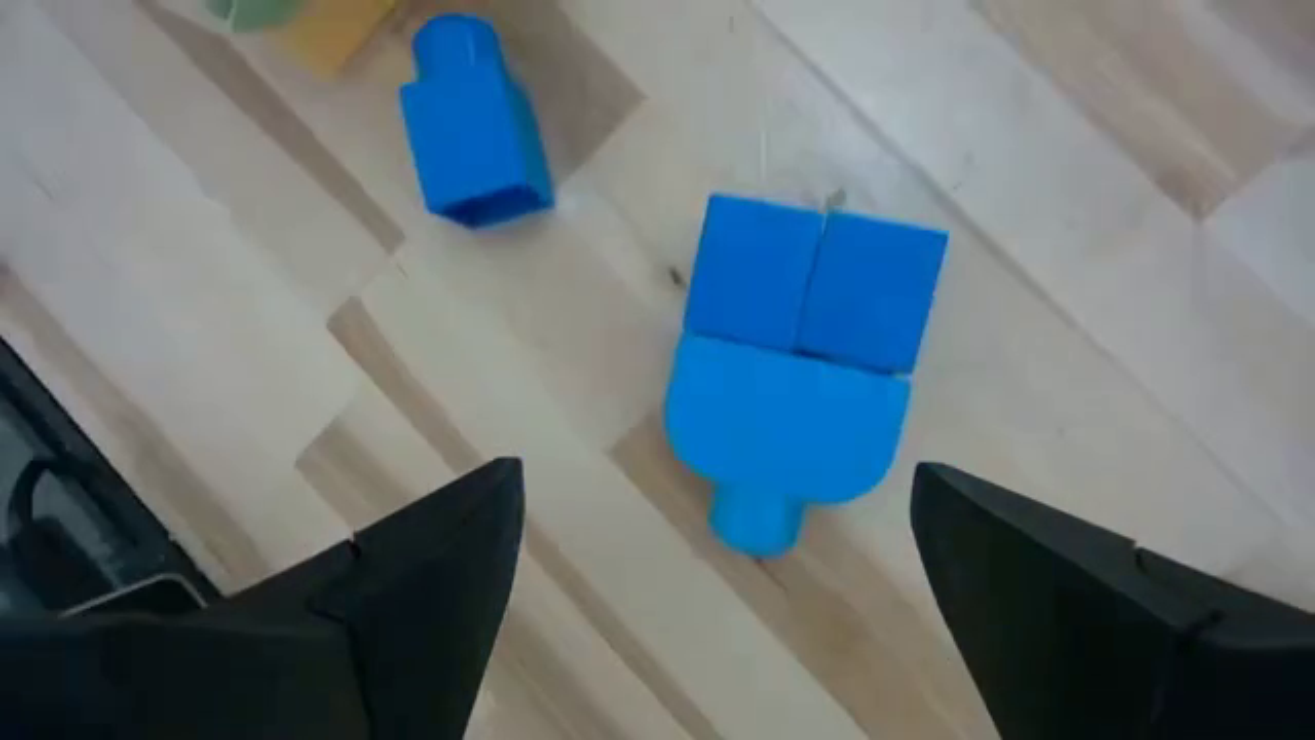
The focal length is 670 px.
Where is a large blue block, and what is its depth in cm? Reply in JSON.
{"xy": [800, 360], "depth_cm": 17.6}
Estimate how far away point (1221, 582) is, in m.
0.067
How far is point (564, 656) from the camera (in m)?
0.224
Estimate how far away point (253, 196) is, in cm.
23.6
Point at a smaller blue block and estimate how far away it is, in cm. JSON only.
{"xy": [473, 142], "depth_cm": 19.1}
